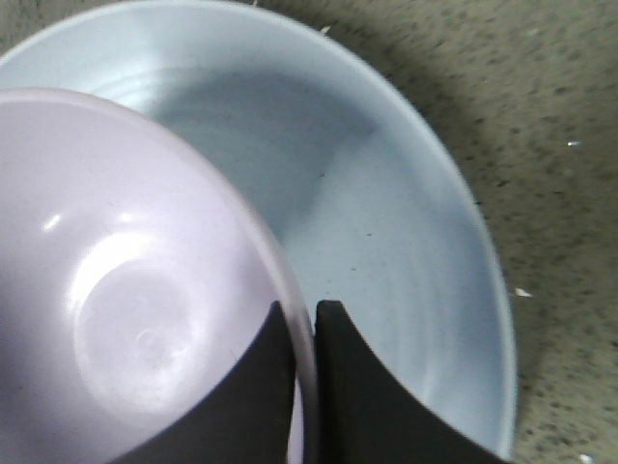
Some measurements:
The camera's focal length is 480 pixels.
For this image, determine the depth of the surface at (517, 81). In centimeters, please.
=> roughly 16.1 cm
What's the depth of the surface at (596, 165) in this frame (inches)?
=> roughly 6.0 in
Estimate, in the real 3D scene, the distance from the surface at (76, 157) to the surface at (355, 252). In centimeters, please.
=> roughly 8.9 cm
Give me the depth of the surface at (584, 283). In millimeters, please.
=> roughly 150 mm
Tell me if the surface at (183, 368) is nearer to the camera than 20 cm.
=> yes
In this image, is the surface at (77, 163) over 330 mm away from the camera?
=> no
